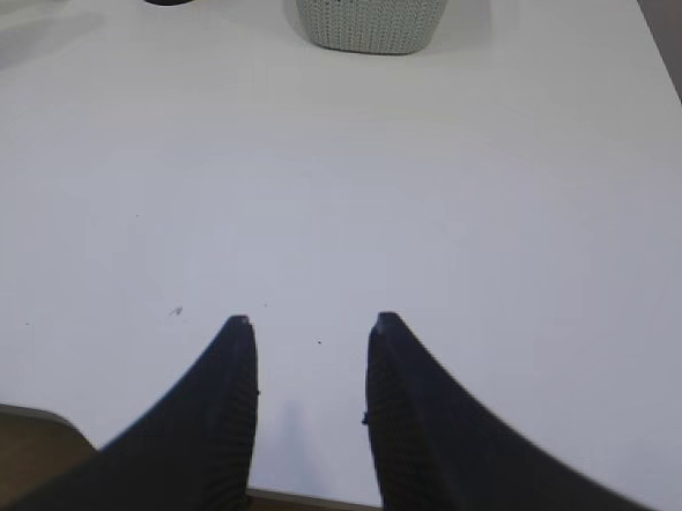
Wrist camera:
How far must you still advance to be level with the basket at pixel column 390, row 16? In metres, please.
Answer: Approximately 0.427 metres
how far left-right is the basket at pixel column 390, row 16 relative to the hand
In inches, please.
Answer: Right: 3.2 inches
